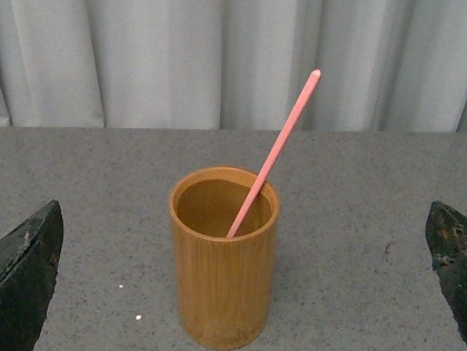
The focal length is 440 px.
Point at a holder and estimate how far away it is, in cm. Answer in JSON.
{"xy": [225, 255], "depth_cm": 30.6}
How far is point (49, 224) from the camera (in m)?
0.091
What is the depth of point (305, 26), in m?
0.598
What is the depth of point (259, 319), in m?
0.364
